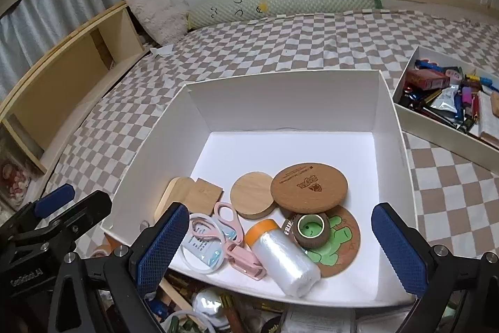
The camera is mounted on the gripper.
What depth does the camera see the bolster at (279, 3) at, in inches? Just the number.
31.1
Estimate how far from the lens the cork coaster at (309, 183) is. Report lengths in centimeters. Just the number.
26.5
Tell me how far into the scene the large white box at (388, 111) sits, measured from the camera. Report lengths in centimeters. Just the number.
22.2
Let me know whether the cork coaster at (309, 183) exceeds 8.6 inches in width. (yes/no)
no
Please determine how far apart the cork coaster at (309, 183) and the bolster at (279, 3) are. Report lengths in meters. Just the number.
0.833
